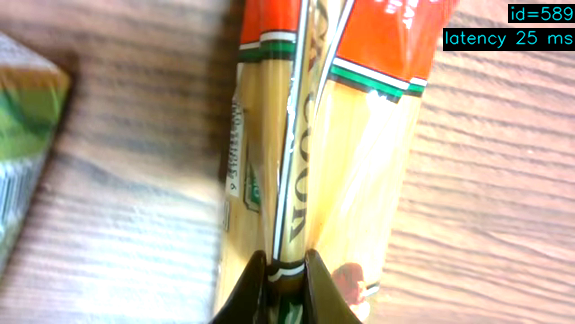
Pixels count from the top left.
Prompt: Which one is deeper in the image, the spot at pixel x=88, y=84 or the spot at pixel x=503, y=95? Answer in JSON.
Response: {"value": "spot at pixel x=503, y=95"}

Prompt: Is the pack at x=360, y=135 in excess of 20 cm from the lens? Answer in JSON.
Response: {"value": false}

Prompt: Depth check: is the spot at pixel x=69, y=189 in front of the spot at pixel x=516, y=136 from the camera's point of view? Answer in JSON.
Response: {"value": true}

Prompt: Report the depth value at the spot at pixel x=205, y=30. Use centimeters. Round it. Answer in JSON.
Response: {"value_cm": 11}

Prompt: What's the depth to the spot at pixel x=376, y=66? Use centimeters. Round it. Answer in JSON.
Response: {"value_cm": 9}

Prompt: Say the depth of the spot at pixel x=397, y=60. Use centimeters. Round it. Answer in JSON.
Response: {"value_cm": 10}

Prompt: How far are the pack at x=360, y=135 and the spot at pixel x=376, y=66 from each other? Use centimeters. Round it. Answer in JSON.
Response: {"value_cm": 2}

